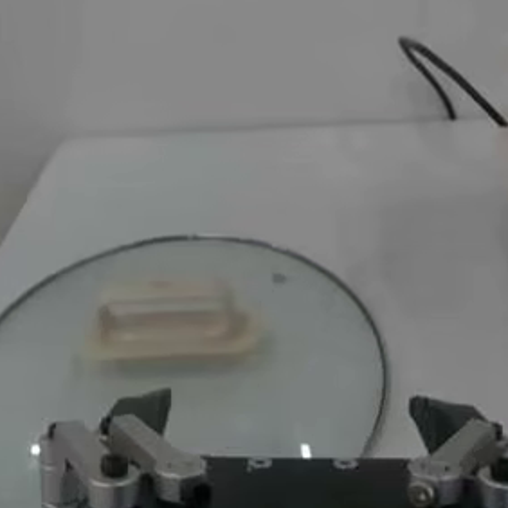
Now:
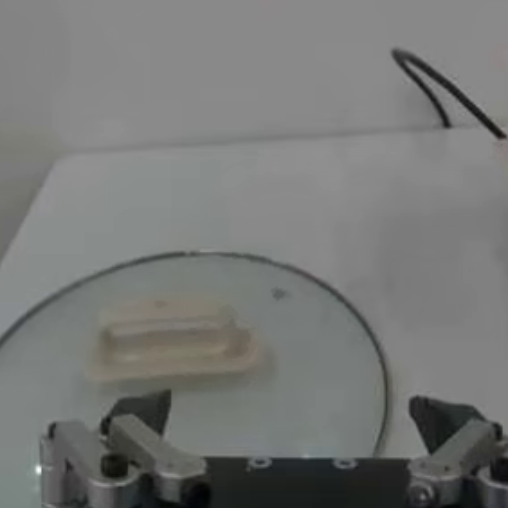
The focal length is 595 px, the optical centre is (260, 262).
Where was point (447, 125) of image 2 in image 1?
[452, 116]
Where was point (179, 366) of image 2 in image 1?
[177, 347]
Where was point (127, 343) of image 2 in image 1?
[125, 322]
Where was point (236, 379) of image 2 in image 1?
[235, 361]
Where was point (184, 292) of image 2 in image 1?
[184, 275]
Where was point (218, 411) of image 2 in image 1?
[216, 393]
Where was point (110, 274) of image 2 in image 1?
[111, 256]
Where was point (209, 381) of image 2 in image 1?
[207, 363]
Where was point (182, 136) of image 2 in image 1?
[186, 120]
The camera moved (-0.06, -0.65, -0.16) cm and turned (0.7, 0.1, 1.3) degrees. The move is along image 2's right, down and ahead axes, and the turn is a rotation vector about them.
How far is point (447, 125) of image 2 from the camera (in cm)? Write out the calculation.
Same point in image 1: (452, 116)
Lens distortion: small
Corrected for the turn = (452, 116) rotated by (-0.7, -0.1, -1.3) degrees = (447, 119)
Parallax in y = 119 − 125 = -6 px, too small to triangulate
Depth by eye ≈ 69.5 cm
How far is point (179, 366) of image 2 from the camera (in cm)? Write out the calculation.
Same point in image 1: (177, 347)
Lens distortion: small
Corrected for the turn = (177, 347) rotated by (-0.7, -0.1, -1.3) degrees = (178, 356)
Parallax in y = 356 − 366 = -10 px
Pixels from centre = 356 − 262 = 94 px
Depth = (focal length × move down − pixels from centre × move ahead) / parallax = (595 × (-0.65) − 94 × (-0.16)) / (-10) = (-386.75 − (-15.04)) / (-10) = -371.71 / (-10) = 37.2 cm
